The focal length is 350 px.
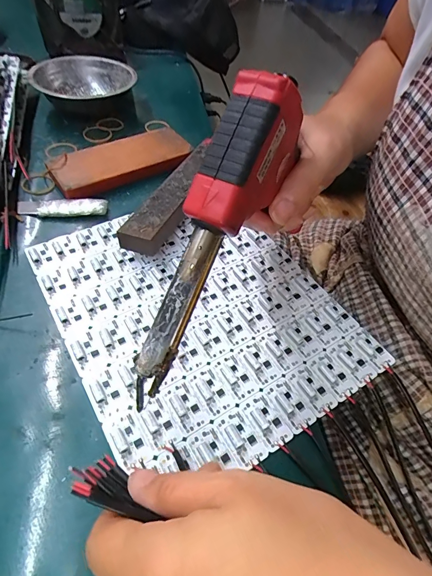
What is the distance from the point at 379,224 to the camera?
272 millimetres

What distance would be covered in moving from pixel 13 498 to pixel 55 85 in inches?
19.19

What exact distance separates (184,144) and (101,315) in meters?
0.238

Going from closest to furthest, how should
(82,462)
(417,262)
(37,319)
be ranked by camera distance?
(82,462) < (417,262) < (37,319)

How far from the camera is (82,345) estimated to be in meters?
0.252

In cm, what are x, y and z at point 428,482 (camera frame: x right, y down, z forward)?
(17.1, 15.6, 28.4)

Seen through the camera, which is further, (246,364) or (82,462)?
(246,364)

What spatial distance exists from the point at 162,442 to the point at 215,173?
0.524 feet

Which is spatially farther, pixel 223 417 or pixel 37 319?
pixel 37 319

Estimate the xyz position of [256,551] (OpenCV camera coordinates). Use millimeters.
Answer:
(13, 87, 116)

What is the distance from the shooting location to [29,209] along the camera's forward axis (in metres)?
0.337

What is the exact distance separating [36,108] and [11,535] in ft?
1.526

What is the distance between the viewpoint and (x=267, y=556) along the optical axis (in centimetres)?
11.5

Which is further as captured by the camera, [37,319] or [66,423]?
[37,319]

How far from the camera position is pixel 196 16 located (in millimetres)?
607

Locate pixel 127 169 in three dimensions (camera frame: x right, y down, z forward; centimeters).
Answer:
(-9.1, -12.2, 36.5)

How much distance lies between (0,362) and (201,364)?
13.8 cm

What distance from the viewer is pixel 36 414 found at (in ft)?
0.729

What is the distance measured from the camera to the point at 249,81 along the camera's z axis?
0.174 m

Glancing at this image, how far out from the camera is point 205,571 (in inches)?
4.55

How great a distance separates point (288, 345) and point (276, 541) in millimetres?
155

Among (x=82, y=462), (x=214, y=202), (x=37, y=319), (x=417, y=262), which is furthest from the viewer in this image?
(x=37, y=319)

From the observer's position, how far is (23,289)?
0.283 m
